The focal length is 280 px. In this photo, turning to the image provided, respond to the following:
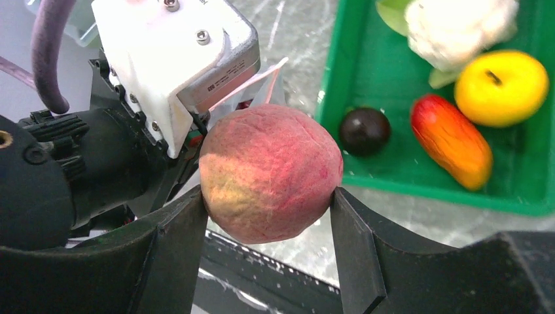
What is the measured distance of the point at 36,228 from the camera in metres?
0.120

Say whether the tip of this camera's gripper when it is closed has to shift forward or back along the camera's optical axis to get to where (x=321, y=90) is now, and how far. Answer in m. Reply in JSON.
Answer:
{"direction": "forward", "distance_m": 0.219}

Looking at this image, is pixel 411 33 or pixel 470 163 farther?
pixel 411 33

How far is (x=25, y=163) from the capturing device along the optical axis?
111mm

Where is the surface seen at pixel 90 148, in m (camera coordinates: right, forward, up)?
(-0.093, 0.136, 0.003)

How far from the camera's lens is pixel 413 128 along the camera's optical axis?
0.334m

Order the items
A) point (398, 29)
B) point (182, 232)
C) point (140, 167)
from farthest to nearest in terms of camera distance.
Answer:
point (398, 29)
point (140, 167)
point (182, 232)

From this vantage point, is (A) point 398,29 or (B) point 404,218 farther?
(A) point 398,29

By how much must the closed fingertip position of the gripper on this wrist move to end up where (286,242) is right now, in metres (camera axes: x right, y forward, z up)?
(0.012, 0.267, -0.108)

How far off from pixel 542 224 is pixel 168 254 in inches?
14.64

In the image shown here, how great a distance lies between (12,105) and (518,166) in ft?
3.053

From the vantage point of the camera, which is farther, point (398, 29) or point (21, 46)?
point (21, 46)

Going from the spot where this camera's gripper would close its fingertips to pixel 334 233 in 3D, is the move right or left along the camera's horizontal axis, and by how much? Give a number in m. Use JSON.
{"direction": "right", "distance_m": 0.030}

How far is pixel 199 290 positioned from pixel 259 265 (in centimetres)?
12.1

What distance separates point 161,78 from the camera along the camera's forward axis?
10.5 cm

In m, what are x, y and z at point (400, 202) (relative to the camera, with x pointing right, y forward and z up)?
(0.149, 0.359, -0.059)

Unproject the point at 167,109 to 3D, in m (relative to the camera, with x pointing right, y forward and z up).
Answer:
(-0.046, 0.113, 0.018)

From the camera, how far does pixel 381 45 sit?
0.412 m

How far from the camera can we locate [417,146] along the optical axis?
0.361m

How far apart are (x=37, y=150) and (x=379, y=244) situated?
0.134 meters

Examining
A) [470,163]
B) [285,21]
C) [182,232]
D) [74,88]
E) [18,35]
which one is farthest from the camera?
[74,88]

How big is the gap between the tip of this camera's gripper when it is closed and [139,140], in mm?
76

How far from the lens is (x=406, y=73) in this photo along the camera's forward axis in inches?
15.26

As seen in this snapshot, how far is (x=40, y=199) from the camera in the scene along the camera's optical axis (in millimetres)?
118

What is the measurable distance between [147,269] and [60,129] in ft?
0.316

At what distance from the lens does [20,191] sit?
4.37 inches

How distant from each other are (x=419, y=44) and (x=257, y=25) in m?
0.306
